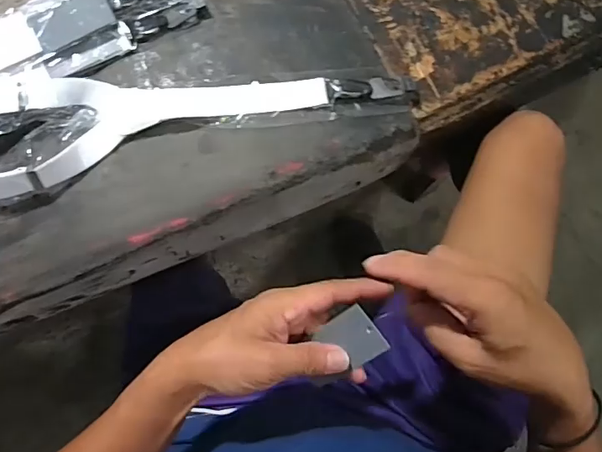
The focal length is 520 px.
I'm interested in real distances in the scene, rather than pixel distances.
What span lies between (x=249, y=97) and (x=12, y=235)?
24.3cm

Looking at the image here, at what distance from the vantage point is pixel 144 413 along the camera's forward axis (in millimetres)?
326

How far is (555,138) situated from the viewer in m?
0.474

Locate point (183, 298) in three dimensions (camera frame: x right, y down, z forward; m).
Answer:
(-0.263, 0.165, 1.145)

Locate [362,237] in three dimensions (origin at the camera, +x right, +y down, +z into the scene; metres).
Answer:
(0.153, 0.029, 1.271)

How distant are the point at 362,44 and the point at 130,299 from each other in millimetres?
827

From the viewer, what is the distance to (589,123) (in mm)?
1165

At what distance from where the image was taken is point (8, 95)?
38.4 cm

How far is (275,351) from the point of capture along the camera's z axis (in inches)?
13.32

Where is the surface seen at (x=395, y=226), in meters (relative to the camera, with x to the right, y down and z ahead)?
(0.235, 0.002, 1.264)

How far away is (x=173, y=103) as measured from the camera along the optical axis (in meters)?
0.426

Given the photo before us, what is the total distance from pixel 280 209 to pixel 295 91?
0.104 metres

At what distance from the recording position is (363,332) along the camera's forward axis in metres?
0.350

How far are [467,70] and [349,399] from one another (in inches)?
12.76

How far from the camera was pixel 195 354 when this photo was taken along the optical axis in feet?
1.109

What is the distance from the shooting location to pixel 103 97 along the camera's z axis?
418 mm
